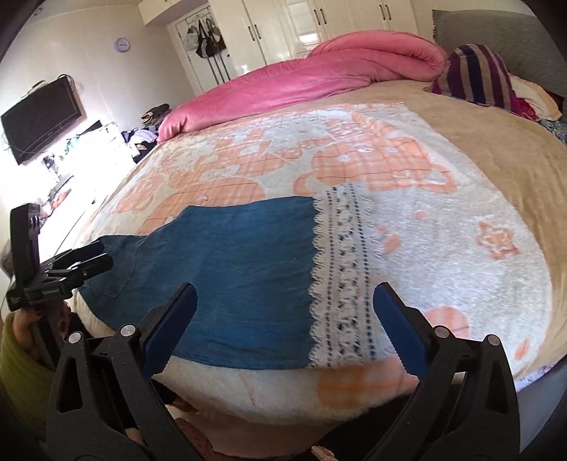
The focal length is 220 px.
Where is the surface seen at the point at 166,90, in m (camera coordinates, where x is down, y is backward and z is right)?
(-1.874, -2.265, -1.620)

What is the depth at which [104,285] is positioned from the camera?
0.906 ft

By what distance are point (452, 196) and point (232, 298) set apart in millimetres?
298

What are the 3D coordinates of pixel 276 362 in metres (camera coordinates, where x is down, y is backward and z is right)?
(0.112, -0.156, -0.005)

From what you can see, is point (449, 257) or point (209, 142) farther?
point (209, 142)

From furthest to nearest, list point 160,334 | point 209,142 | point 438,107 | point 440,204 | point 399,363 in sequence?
point 209,142 > point 438,107 > point 440,204 > point 399,363 > point 160,334

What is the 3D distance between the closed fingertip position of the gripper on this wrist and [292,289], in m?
0.07

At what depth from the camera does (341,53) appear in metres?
0.82

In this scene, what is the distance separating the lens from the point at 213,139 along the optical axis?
27.51 inches

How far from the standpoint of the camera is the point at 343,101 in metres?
0.67

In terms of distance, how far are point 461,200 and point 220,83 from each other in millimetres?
3642

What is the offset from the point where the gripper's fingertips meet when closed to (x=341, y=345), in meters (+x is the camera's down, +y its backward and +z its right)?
(0.047, -0.006, 0.040)

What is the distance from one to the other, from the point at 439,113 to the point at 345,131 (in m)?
0.32

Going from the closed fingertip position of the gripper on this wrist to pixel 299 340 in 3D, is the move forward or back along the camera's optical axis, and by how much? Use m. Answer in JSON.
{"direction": "forward", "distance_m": 0.034}

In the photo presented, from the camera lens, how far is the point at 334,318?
153 millimetres

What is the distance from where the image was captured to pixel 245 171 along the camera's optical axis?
1.425 ft

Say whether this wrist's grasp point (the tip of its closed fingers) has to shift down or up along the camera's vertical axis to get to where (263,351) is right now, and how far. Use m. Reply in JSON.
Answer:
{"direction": "down", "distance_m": 0.071}

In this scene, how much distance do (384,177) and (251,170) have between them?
25.8 cm

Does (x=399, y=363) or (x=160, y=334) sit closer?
(x=160, y=334)

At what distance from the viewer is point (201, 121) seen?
0.88 m

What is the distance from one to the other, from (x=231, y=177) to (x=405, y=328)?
1.376 ft

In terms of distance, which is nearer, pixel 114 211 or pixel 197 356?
pixel 197 356

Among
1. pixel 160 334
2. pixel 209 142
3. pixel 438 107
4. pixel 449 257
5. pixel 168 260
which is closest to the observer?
pixel 160 334

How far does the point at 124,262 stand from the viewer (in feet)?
1.01

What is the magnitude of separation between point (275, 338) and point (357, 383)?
0.08m

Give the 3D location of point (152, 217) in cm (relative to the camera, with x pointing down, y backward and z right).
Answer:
(-2.0, -41.9, -28.7)

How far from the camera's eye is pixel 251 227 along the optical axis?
27.9 cm
